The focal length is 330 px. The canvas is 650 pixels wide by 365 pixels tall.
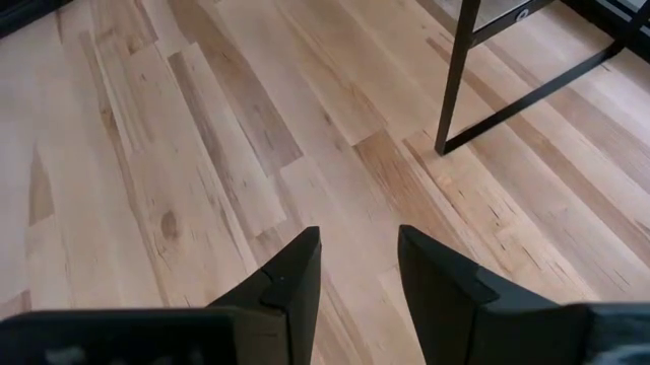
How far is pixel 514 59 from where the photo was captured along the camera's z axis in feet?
1.095

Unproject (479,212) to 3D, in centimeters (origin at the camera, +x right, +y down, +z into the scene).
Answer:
(12.7, 2.4, 28.3)

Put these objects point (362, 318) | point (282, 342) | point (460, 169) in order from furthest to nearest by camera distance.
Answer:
point (460, 169)
point (362, 318)
point (282, 342)

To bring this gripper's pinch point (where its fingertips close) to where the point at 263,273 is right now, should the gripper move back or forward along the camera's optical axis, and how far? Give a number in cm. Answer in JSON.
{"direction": "back", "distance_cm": 3.8}

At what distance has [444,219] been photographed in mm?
286

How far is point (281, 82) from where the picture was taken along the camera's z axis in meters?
0.374

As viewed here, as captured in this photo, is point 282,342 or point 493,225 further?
point 493,225

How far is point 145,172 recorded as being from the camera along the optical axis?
361mm

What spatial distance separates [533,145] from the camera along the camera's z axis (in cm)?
29.7

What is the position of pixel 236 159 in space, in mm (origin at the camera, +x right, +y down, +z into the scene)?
(-101, -26, 346)

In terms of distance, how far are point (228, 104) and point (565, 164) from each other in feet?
1.126

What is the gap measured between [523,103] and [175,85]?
15.30 inches

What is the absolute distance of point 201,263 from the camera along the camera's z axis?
31.0 cm

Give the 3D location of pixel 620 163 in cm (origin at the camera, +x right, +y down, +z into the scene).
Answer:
(24.5, -1.7, 27.9)

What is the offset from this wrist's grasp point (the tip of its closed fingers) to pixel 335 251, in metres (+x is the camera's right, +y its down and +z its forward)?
(-0.008, 0.042, 0.183)

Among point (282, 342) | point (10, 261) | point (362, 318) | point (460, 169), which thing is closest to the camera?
point (282, 342)

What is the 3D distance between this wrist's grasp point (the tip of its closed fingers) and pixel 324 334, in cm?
19.2

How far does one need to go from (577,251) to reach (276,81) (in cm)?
33.1

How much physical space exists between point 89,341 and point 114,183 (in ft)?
1.289

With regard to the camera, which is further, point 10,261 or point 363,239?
point 10,261

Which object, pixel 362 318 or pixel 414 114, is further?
pixel 414 114

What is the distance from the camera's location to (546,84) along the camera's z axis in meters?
0.317

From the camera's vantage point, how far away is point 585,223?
10.49 inches

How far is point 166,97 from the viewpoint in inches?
15.66

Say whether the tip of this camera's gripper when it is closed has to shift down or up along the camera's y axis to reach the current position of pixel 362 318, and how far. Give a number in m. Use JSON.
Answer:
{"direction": "down", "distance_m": 0.092}

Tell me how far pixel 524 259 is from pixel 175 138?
0.368 meters

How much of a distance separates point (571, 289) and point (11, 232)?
1.811 feet
